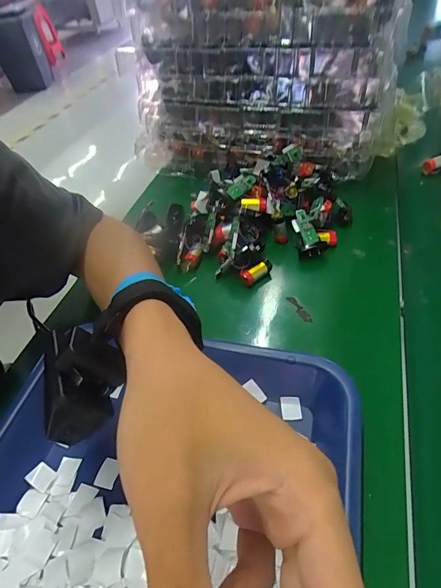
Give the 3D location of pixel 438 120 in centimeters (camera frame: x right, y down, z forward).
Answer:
(35.6, -28.3, 62.0)

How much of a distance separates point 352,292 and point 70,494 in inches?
12.67

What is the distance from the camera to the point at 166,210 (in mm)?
634

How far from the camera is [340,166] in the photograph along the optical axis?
49.8 centimetres

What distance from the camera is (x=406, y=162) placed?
1.947 ft

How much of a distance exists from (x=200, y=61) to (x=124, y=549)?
0.486 m

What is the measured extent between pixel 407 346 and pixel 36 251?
0.356 meters

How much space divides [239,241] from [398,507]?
327 millimetres

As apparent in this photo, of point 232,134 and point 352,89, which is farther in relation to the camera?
point 232,134

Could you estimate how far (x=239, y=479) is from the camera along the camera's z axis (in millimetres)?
128

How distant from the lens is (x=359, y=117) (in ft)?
1.443

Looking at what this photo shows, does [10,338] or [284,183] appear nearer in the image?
[10,338]

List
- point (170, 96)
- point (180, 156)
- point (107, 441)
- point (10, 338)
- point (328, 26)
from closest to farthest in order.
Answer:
point (107, 441) < point (10, 338) < point (328, 26) < point (170, 96) < point (180, 156)

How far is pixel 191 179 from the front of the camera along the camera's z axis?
0.567 metres

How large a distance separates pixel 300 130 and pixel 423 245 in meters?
0.205

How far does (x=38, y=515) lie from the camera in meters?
0.256

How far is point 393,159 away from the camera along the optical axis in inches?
22.84

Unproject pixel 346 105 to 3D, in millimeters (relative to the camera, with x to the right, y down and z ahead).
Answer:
(145, -217, 439)

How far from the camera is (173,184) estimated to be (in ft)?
1.936

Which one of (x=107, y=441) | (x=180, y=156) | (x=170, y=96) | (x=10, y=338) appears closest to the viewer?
(x=107, y=441)

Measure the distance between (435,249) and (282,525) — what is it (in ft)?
1.308

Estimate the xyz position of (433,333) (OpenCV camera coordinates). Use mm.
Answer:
(212, 39, 373)
